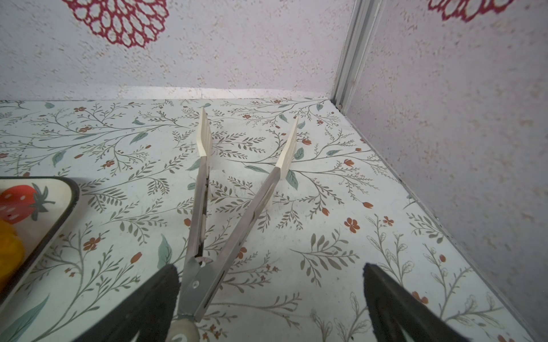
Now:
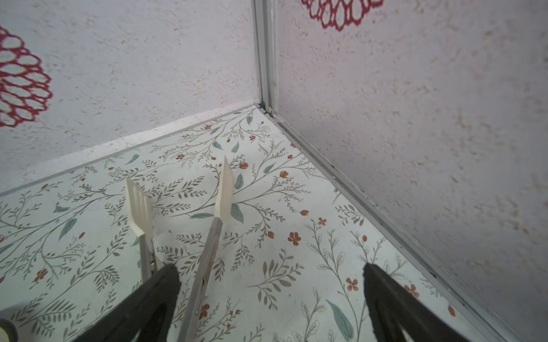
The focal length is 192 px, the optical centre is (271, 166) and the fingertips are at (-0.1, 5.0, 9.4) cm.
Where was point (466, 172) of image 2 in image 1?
out of view
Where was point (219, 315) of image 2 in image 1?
[255, 263]
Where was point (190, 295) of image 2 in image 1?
[232, 232]
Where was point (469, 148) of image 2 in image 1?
out of view
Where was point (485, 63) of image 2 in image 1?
out of view
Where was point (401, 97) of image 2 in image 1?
[541, 103]
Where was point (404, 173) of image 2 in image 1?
[513, 202]
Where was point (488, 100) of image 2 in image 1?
out of view
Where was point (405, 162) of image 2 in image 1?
[521, 189]
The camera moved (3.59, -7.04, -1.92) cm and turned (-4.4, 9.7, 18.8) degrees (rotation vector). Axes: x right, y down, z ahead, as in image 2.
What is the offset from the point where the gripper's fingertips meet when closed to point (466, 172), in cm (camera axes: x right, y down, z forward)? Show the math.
In image 1: out of view, so can't triangulate
Estimated depth ≈ 20.7 cm
Right of the camera = (x − centre x) × depth ÷ focal length = (466 − 271) × 20.7 ÷ 192 = 21.0 cm
Down from the camera = (y − centre y) × depth ÷ focal length = (172 − 166) × 20.7 ÷ 192 = 0.6 cm
Offset = (right, down, depth) − fingertips = (21.0, 0.6, 20.7) − (-0.1, 5.0, 9.4) = (21.1, -4.4, 11.3) cm
Between the fingers? no
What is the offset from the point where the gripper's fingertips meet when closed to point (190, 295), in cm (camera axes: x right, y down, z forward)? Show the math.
In image 1: (232, 232)
Lens distortion: small
With the camera's turn undone = (232, 232) rotated by (4.4, -9.7, -18.8) degrees = (221, 233)
Parallax in y = 233 − 295 = -62 px
Pixels from centre = 233 − 166 = 67 px
Depth = (focal length × move down − pixels from centre × move ahead) ÷ parallax = (192 × (-7.04) − 67 × (-1.92)) ÷ (-62) = (-1351.68 − (-128.64)) ÷ (-62) = -1223.04 ÷ (-62) = 19.7 cm
Right of the camera ≈ -8.4 cm
Down from the camera ≈ 12.5 cm
Offset = (right, down, depth) − fingertips = (-8.4, 12.5, 19.7) − (-0.1, 5.0, 9.4) = (-8.3, 7.5, 10.3) cm
Between the fingers? no
